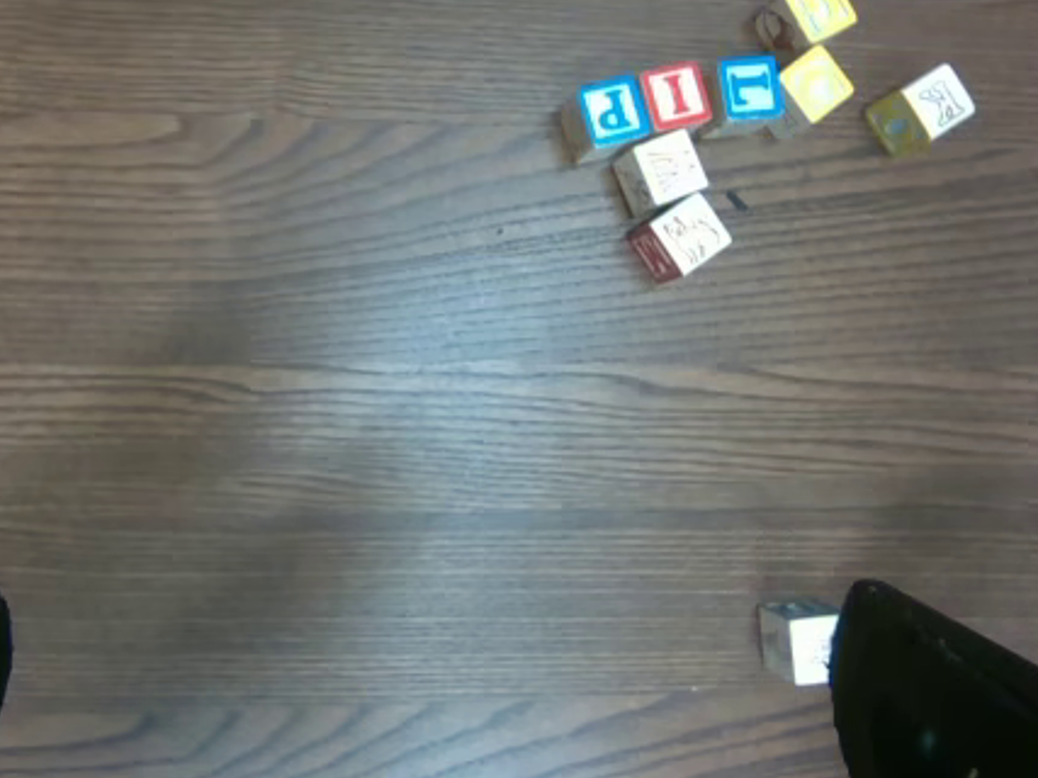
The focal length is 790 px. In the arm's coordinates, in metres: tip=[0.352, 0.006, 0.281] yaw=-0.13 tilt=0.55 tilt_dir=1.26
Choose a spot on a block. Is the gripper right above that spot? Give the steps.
Block: pixel (684, 234)
Going straight down, the gripper lands at: (340, 465)
Gap right in the image ~ 0.160 m
Gap up in the image ~ 0.111 m
Image right, in the arm's axes = (cos(yaw), sin(yaw)) = (cos(-0.13), sin(-0.13)) = (0.992, -0.130)
Image up, in the arm's axes = (-sin(yaw), cos(yaw)) = (0.130, 0.992)
Move = gap right * image right + gap up * image up = 0.160 * (0.992, -0.130) + 0.111 * (0.130, 0.992) = (0.173, 0.089) m
Goal = tip + move = (0.352, 0.006) + (0.173, 0.089) = (0.525, 0.095) m
Length of the move = sqrt(0.173**2 + 0.089**2) = 0.195 m
Lined up (within 0.02 m)? 0.195 >= 0.02, so no
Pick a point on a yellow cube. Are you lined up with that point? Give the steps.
Yellow cube: pixel (808, 15)
Going straight down, the gripper lands at: (340, 465)
Gap right in the image ~ 0.226 m
Gap up in the image ~ 0.223 m
Image right, in the arm's axes = (cos(yaw), sin(yaw)) = (cos(-0.13), sin(-0.13)) = (0.992, -0.130)
Image up, in the arm's axes = (-sin(yaw), cos(yaw)) = (0.130, 0.992)
Move = gap right * image right + gap up * image up = 0.226 * (0.992, -0.130) + 0.223 * (0.130, 0.992) = (0.253, 0.192) m
Goal = tip + move = (0.352, 0.006) + (0.253, 0.192) = (0.605, 0.198) m
Length of the move = sqrt(0.253**2 + 0.192**2) = 0.318 m
Lined up (within 0.02 m)? 0.318 >= 0.02, so no
